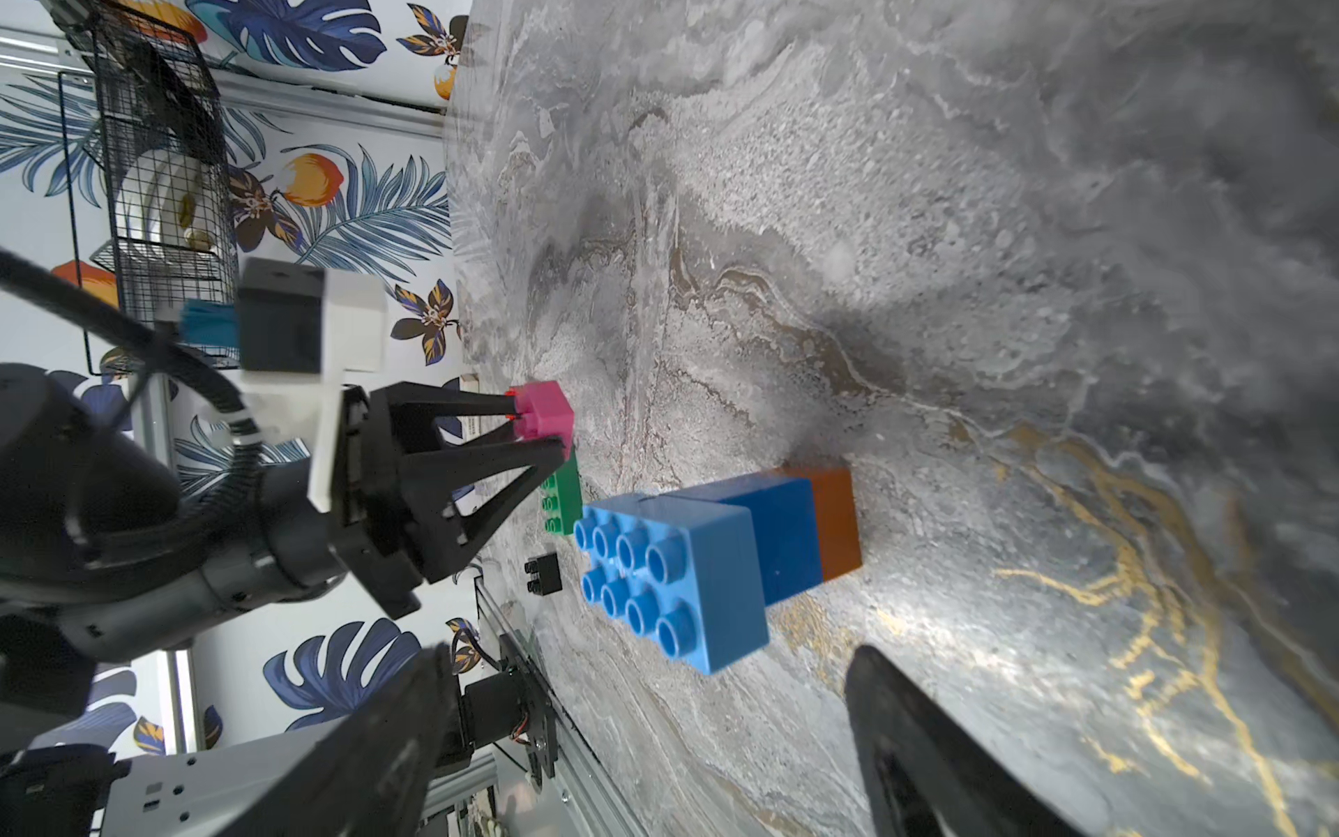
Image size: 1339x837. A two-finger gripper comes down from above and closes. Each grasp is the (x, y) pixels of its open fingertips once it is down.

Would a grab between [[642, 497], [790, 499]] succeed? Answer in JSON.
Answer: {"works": true}

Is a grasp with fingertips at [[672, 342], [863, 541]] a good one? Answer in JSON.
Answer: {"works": false, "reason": "slips"}

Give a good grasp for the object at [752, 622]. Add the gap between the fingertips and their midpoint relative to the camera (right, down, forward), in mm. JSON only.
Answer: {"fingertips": [[647, 428], [753, 682]], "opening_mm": 81, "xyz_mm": [14, 38, 149]}

